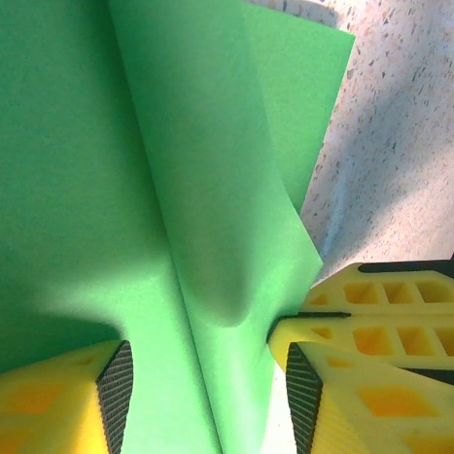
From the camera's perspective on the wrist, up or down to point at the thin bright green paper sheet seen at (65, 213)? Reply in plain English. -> Needs to go up.
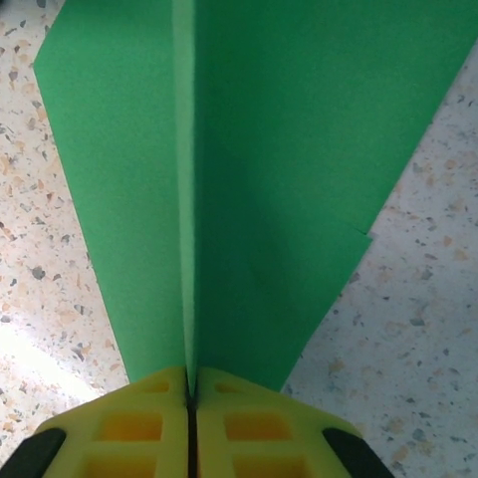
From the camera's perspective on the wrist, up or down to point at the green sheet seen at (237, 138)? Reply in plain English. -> Needs to go up.
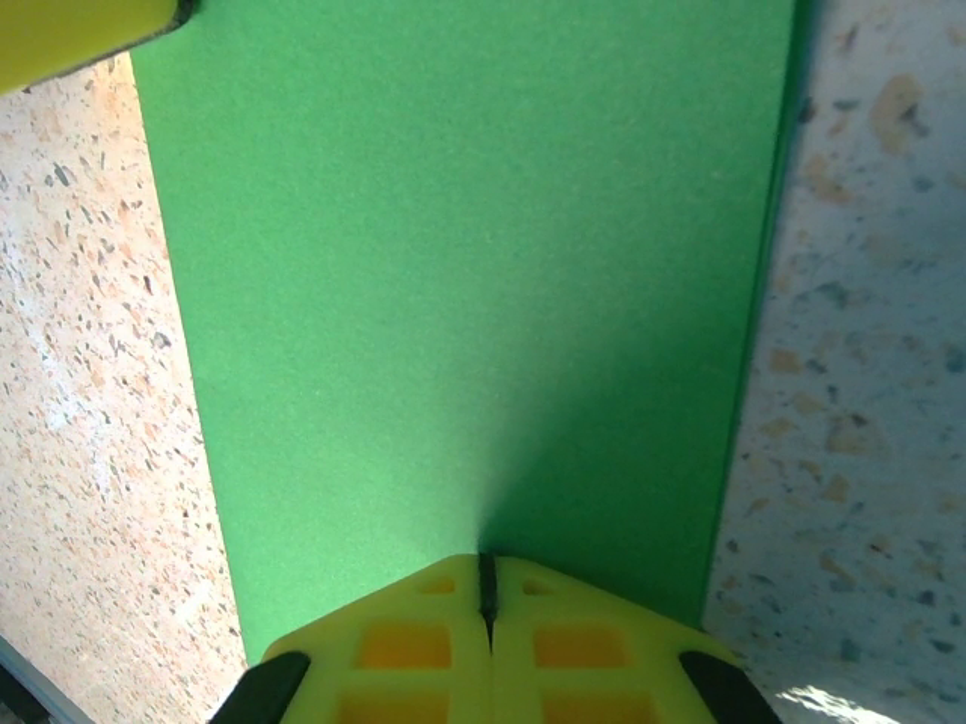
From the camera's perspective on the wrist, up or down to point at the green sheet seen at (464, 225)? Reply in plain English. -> Needs to go up.
